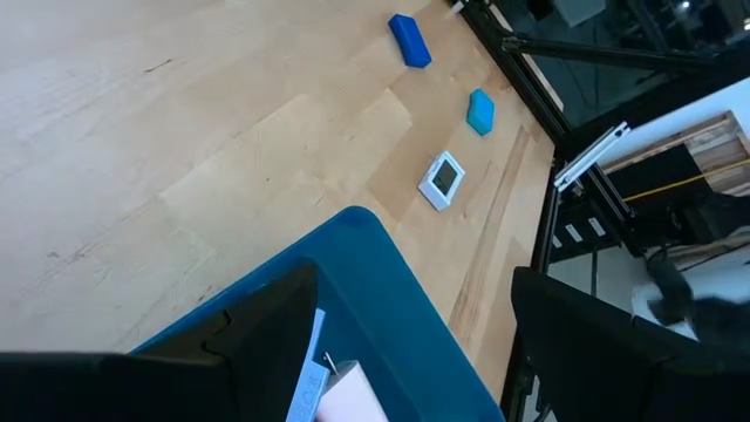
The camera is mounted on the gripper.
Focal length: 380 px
If the photo is revealed on screen with an upward wipe, which of the blue block near (402, 24) or the light-blue block near (481, 116) shows up first?
[1] the blue block
[2] the light-blue block
-> 2
Suppose a haze effect is added that grows stronger toward the bottom of the picture; which of the blue block near (402, 24) or the light-blue block near (481, 116) looks hazier?
[1] the light-blue block
[2] the blue block
-> 1
